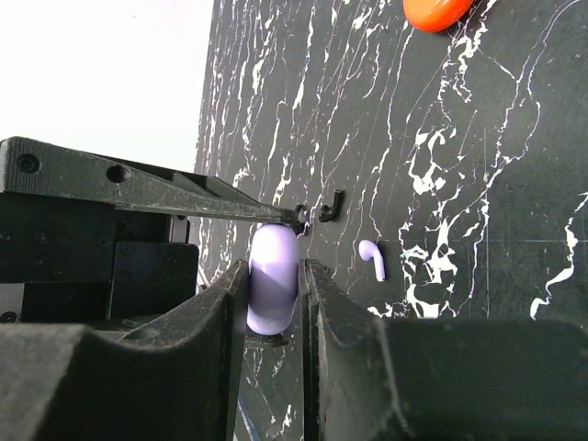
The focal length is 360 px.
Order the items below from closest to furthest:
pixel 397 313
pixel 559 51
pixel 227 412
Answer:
pixel 227 412, pixel 559 51, pixel 397 313

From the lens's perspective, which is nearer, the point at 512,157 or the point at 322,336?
the point at 322,336

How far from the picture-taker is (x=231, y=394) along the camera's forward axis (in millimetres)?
97

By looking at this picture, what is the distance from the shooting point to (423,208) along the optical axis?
23.2cm

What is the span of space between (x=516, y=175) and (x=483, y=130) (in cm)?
3.2

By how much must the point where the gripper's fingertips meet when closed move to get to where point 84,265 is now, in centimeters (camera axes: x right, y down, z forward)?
(-9.1, 0.3, 2.0)

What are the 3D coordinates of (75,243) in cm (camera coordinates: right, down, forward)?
(-10.1, 0.9, 16.6)

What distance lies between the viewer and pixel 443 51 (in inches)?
8.67

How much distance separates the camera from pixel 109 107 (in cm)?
65.4

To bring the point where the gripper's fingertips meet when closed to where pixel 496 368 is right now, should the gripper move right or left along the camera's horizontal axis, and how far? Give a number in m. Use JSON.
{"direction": "right", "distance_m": 0.026}

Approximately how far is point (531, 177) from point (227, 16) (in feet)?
1.802

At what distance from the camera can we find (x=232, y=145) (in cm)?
54.2

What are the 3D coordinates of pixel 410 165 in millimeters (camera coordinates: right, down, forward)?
(78, -39, 243)

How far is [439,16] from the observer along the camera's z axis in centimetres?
20.4

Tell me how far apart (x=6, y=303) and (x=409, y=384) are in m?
0.183

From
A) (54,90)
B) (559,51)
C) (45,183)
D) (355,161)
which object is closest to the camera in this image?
(45,183)

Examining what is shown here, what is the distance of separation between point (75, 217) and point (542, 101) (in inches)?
8.93

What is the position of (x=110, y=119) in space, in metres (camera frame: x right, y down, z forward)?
(-0.340, -0.193, 0.664)

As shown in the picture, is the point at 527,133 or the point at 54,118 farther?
the point at 54,118

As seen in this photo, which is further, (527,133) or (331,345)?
(527,133)

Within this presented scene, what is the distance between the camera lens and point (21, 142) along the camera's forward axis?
14.1cm

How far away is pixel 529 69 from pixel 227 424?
20.3cm

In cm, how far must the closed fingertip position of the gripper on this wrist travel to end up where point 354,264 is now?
15.5

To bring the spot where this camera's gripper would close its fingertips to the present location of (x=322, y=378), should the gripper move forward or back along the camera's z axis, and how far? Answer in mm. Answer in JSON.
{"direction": "back", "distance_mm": 74}

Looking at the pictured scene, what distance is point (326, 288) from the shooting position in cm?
10.7

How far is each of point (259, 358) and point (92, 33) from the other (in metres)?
0.588

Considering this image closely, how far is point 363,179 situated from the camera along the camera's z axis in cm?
28.4
